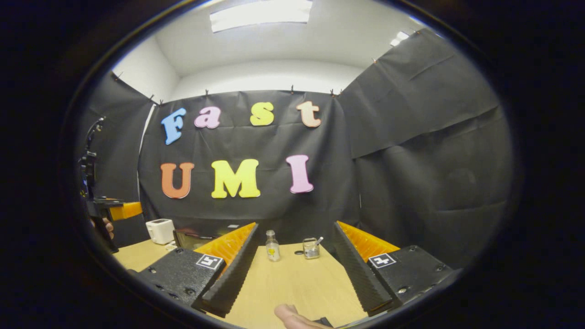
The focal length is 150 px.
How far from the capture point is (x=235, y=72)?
142.1cm

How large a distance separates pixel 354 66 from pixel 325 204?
265.5 cm

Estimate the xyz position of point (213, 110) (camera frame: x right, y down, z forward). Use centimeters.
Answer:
(-69.0, -55.7, 103.9)

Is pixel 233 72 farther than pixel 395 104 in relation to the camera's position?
Yes

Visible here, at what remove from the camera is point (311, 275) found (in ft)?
1.495

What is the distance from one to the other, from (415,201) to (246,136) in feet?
4.021

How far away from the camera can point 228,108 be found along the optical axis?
107.3 centimetres

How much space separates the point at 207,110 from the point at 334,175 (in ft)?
4.065

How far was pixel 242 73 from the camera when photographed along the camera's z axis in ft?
4.698

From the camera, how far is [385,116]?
76.1 centimetres

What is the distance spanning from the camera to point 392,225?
0.702m

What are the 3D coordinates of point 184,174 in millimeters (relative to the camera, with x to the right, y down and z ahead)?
(-829, 59, 892)

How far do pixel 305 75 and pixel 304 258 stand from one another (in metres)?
2.143

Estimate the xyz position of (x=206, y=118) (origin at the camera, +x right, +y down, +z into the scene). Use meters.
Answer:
(-0.734, -0.476, 1.015)

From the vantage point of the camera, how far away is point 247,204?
0.952m

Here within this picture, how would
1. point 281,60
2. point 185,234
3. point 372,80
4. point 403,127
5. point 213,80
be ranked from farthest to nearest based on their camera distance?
point 281,60, point 213,80, point 372,80, point 403,127, point 185,234

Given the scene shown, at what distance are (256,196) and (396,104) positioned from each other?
3.769 ft

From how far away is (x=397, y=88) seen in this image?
1.978 feet

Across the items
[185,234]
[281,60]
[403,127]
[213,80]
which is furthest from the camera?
[281,60]

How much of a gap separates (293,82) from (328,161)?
1.144 m

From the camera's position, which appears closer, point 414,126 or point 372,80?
point 414,126

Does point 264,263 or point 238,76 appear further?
point 238,76

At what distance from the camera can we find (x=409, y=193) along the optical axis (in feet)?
2.030
